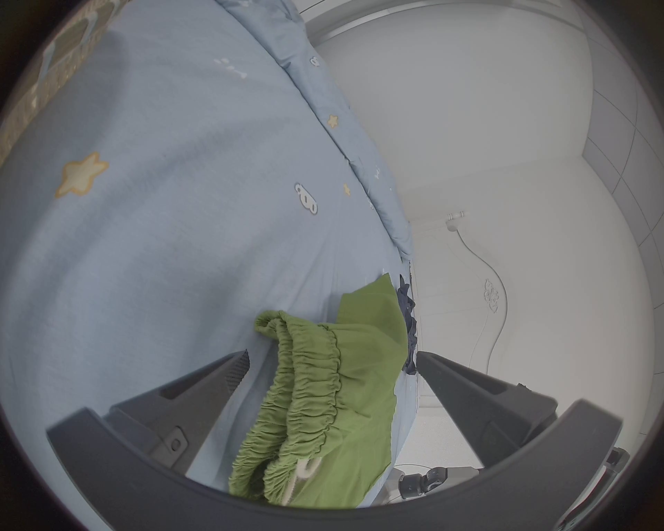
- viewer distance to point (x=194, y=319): 9.5 centimeters
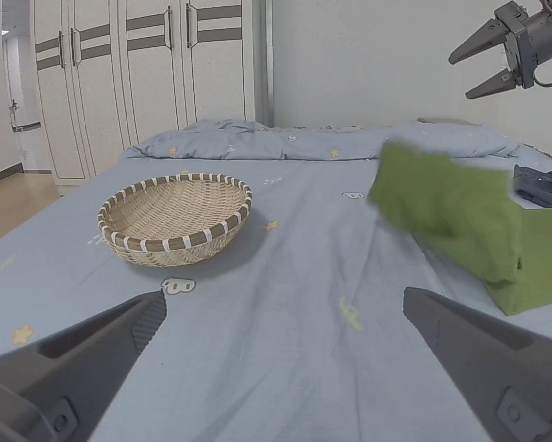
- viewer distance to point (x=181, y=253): 33.6 centimeters
